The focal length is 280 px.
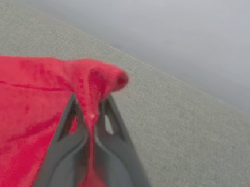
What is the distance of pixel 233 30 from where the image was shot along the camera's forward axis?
0.48 metres

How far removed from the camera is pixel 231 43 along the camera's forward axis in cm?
49.8

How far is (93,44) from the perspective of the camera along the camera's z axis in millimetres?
380

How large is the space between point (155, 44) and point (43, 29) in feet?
0.83

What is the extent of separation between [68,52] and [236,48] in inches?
11.86

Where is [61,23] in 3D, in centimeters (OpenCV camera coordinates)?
(-9.1, -10.1, 38.8)

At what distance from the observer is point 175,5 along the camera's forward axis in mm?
485

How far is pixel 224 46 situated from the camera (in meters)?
0.51

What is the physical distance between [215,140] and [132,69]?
0.417 feet

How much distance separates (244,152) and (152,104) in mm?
116

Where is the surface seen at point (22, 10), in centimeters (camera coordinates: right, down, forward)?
(-14.7, -11.9, 38.3)

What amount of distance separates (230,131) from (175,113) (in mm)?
70

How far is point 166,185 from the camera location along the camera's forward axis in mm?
287

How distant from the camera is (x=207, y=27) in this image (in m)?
0.49

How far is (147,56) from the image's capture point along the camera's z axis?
584mm

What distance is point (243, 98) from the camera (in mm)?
574

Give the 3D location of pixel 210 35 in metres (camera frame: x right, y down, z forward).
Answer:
(0.145, -0.100, 0.502)
